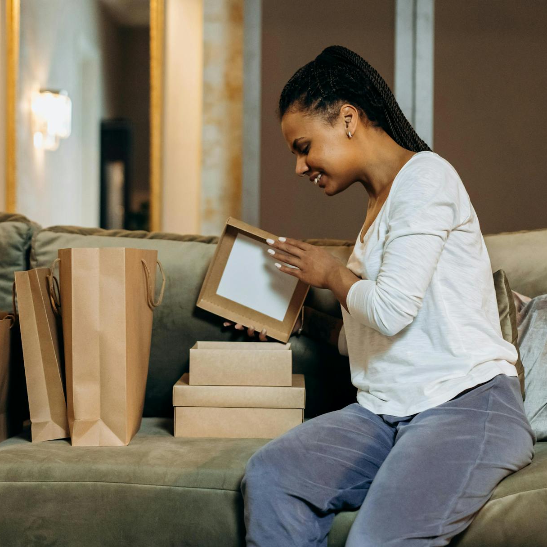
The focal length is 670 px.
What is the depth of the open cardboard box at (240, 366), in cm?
156.3
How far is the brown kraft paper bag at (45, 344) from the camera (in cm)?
151.4
